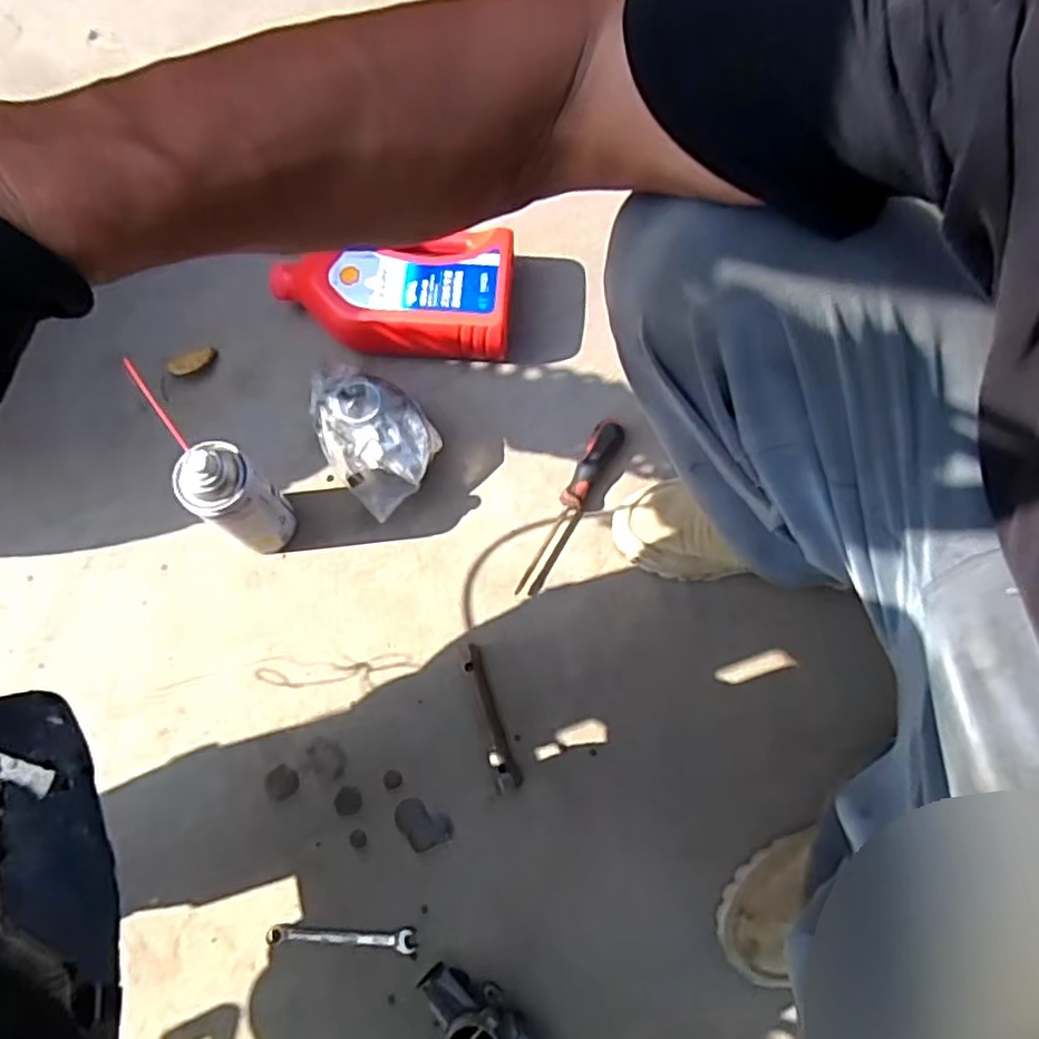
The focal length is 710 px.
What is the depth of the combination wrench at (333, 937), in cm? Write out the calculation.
Edge pixels: (266, 937), (417, 942)
Real size across the line of sight ≈ 13.6 cm
Size in pixels = √((417 - 266)² + (942 - 937)²) = 151 px
Depth = focal length · real size / size in pixels = 710 · 13.6 / 151 = 63.9 cm
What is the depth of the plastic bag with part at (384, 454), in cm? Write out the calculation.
Edge pixels: (313, 377), (417, 491)
Real size across the line of sight ≈ 16.0 cm
Size in pixels = √((417 - 313)² + (491 - 377)²) = 154 px
Depth = focal length · real size / size in pixels = 710 · 16.0 / 154 = 73.8 cm
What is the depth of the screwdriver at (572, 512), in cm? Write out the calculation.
Edge pixels: (616, 421), (528, 595)
Real size across the line of sight ≈ 20.3 cm
Size in pixels = √((616 - 528)² + (595 - 421)²) = 195 px
Depth = focal length · real size / size in pixels = 710 · 20.3 / 195 = 73.9 cm
